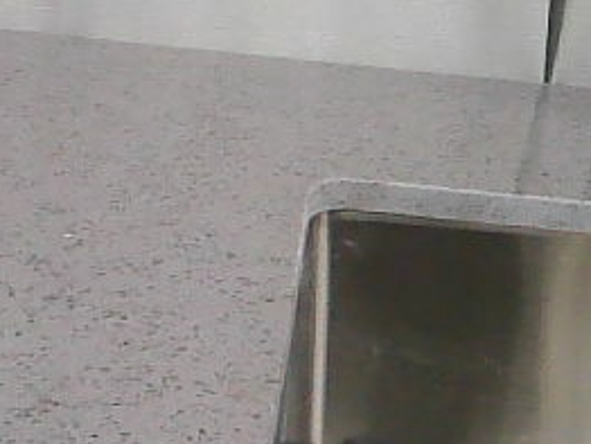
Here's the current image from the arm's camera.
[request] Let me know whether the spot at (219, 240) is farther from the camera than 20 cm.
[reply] Yes.
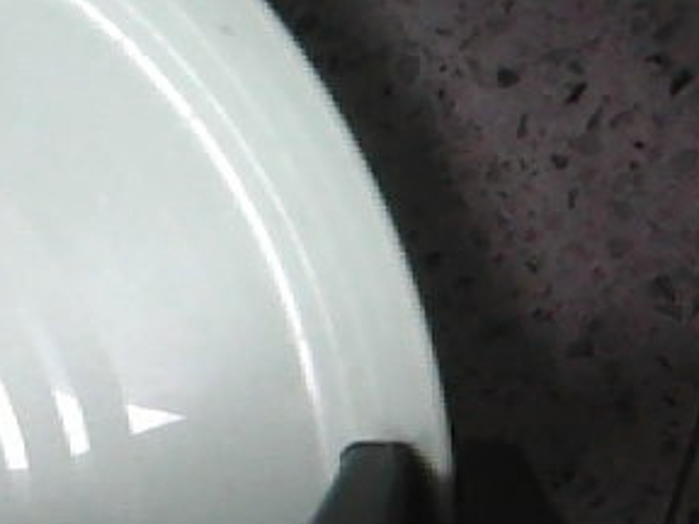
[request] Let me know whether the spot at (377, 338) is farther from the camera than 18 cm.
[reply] No.
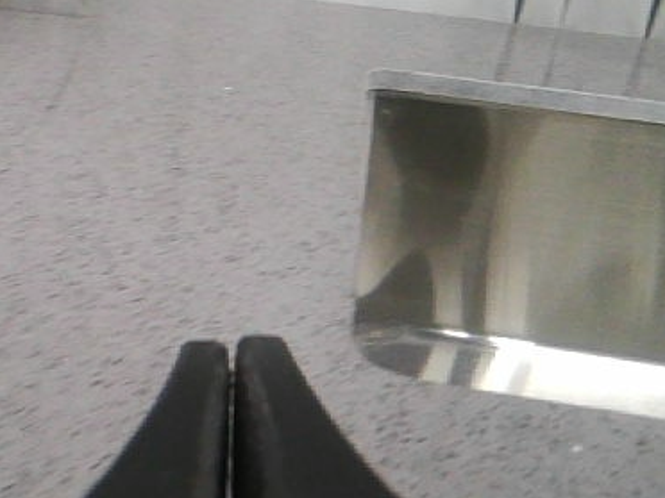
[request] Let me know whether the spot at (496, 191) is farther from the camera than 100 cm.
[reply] No.
